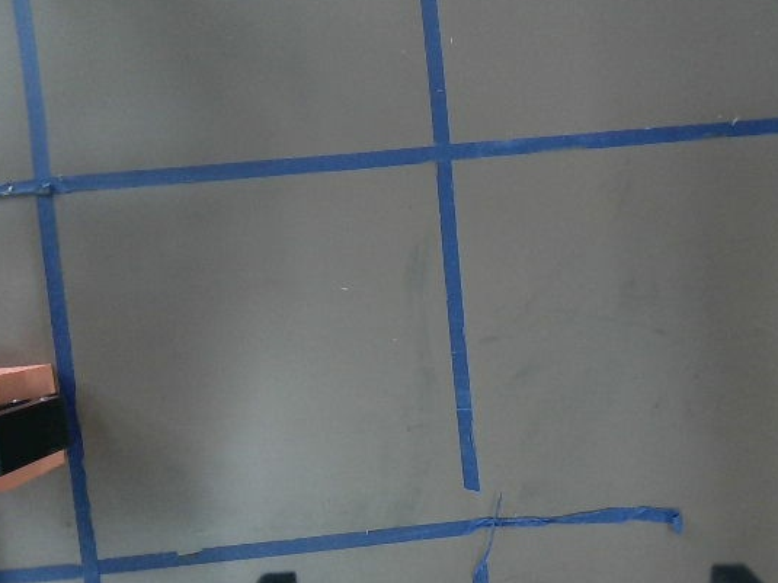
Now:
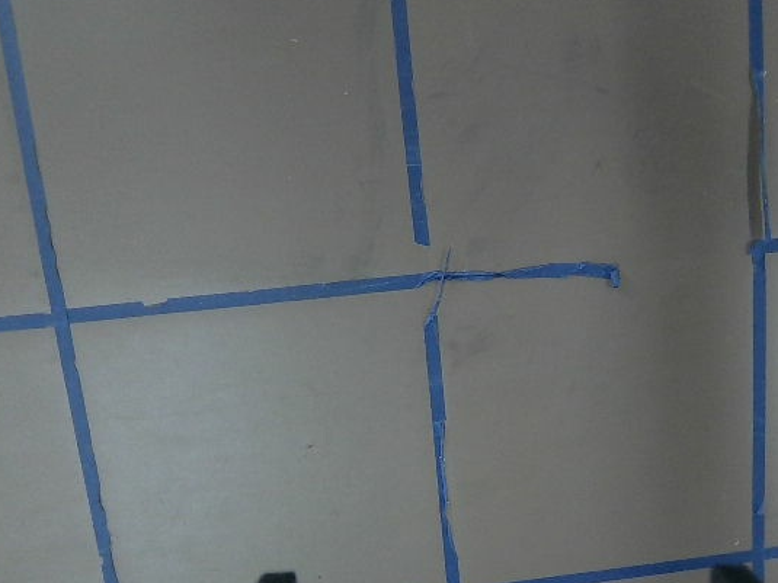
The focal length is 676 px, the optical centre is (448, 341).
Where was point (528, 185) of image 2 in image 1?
[583, 428]
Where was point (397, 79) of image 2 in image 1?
[448, 325]
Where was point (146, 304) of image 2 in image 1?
[180, 554]
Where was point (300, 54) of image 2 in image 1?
[349, 302]
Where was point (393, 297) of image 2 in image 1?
[440, 545]
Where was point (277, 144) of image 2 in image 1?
[322, 391]
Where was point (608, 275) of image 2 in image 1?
[669, 520]
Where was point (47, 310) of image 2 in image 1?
[77, 561]
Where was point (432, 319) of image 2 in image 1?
[482, 567]
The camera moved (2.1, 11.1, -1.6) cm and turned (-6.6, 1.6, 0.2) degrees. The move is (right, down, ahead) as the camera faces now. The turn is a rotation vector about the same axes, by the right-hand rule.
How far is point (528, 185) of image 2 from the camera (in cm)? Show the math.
Match in image 1: (583, 428)
Lens distortion: small
With the camera's turn undone = (583, 428) rotated by (6.6, -1.6, -0.2) degrees = (563, 349)
Disparity in y = 349 - 185 = 164 px
Pixels from centre = 349 - 341 = 8 px
Depth = (focal length * move down - pixels from centre * move ahead) / disparity = (676 * 11.1 - 8 * (-1.6)) / 164 = (7503.6 - (-12.8)) / 164 = 7516.4 / 164 = 45.8 cm
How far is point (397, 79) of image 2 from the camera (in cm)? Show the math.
Match in image 1: (448, 325)
Lens distortion: small
With the camera's turn undone = (448, 325) rotated by (6.6, -1.6, -0.2) degrees = (429, 247)
Disparity in y = 247 - 79 = 168 px
Pixels from centre = 247 - 341 = -94 px
Depth = (focal length * move down - pixels from centre * move ahead) / disparity = (676 * 11.1 - (-94) * (-1.6)) / 168 = (7503.6 - 150.4) / 168 = 7353.2 / 168 = 43.8 cm
